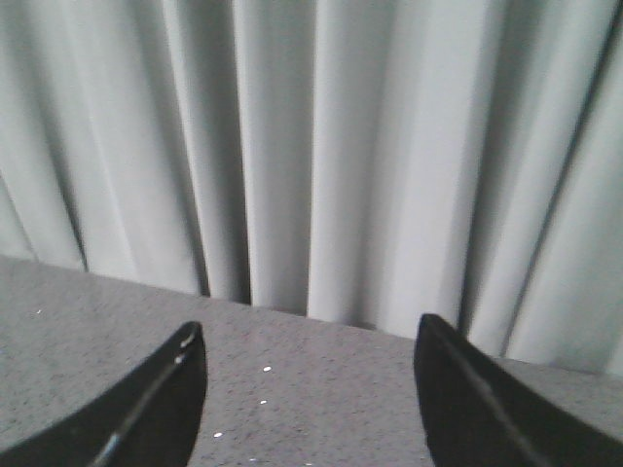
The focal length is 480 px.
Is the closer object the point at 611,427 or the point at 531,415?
the point at 531,415

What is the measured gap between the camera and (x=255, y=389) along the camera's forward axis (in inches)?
20.11

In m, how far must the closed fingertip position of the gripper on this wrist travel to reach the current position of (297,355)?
0.458

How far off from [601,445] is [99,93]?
601 millimetres

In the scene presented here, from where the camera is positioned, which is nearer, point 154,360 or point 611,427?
point 154,360

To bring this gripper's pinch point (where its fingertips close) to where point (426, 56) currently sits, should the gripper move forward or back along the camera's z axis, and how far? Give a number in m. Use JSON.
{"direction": "forward", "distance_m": 0.337}

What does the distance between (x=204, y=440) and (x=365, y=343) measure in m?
0.211

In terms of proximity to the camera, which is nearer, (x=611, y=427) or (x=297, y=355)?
(x=611, y=427)

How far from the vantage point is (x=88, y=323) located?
0.624 metres

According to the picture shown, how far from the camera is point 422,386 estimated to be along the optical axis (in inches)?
4.22

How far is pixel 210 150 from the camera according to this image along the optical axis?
0.574m

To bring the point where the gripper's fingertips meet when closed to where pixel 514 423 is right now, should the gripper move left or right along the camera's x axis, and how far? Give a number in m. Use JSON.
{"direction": "right", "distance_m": 0.027}

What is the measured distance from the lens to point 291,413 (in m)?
0.481

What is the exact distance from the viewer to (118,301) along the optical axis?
667 mm

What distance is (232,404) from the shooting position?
1.620 ft

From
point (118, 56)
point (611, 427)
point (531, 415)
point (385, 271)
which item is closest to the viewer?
point (531, 415)

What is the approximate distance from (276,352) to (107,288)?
0.291 m

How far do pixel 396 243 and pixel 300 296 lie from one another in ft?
0.554

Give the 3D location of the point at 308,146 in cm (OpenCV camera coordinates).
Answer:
(0.0, -8.9, 56.2)

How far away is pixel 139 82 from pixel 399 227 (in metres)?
0.343

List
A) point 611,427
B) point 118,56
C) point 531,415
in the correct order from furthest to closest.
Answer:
point 118,56, point 611,427, point 531,415

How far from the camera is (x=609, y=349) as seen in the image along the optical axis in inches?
21.43

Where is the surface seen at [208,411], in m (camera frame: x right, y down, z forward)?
(-0.101, 0.191, 0.488)

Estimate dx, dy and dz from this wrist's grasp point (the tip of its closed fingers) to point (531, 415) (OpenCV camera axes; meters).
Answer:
(0.030, -0.003, -0.045)

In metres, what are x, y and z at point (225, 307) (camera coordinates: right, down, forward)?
(-0.111, 0.115, 0.644)

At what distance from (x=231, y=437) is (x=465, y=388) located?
1.398ft

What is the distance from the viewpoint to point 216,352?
1.853 ft
